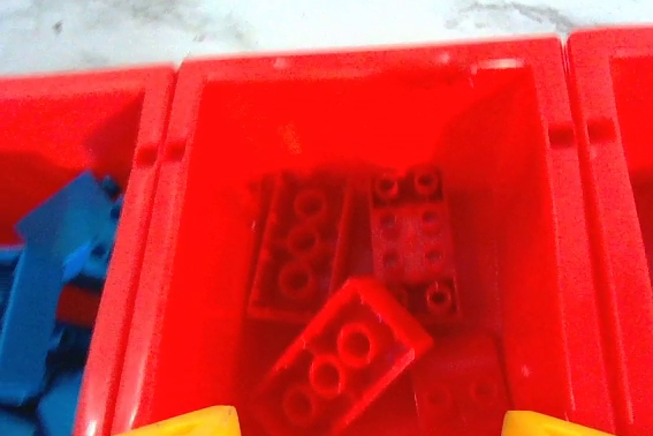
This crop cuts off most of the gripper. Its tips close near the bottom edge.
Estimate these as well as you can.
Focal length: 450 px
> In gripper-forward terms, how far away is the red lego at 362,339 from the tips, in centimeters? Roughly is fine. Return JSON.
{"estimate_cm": 6}
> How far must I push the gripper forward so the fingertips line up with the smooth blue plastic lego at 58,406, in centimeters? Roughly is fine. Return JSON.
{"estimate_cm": 5}
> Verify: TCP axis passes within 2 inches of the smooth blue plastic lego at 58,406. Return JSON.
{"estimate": false}
